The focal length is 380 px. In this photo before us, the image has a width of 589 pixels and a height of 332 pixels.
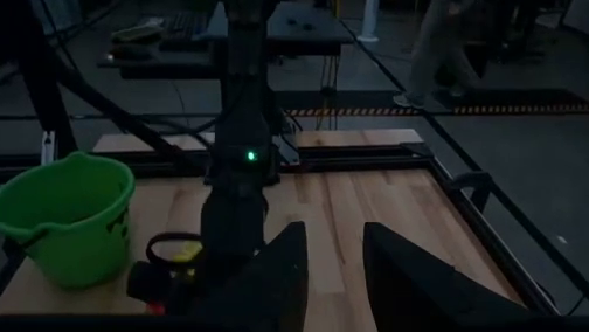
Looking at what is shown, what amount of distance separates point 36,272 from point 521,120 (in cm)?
342.2

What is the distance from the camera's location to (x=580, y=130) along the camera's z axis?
2961 mm

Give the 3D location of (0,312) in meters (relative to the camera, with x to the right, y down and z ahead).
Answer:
(-0.379, 0.189, 0.490)

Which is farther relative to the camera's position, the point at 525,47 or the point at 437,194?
the point at 525,47

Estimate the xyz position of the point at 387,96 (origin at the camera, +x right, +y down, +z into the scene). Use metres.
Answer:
(0.842, -0.627, 3.437)

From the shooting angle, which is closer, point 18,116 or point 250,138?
point 250,138

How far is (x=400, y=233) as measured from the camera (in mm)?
644

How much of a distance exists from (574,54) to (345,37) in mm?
5018

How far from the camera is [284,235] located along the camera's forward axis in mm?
95

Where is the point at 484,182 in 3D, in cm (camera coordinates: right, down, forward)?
(37.0, 3.3, 73.1)

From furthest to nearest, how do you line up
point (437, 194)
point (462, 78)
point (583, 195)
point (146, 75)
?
point (462, 78) → point (583, 195) → point (146, 75) → point (437, 194)

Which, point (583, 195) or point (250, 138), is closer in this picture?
point (250, 138)

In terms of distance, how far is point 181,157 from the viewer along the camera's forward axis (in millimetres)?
749

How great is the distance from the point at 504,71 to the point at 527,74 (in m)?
0.250

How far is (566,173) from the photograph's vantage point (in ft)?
7.935

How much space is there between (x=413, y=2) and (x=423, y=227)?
18.348 feet

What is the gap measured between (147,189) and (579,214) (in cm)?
230.1

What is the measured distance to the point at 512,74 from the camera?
402.0 cm

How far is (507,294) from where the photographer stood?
54.0 centimetres

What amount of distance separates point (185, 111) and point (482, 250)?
2757 mm

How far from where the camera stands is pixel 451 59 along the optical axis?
3413mm

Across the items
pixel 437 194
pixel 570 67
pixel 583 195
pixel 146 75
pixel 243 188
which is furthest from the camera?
pixel 570 67

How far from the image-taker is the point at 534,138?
282.2cm
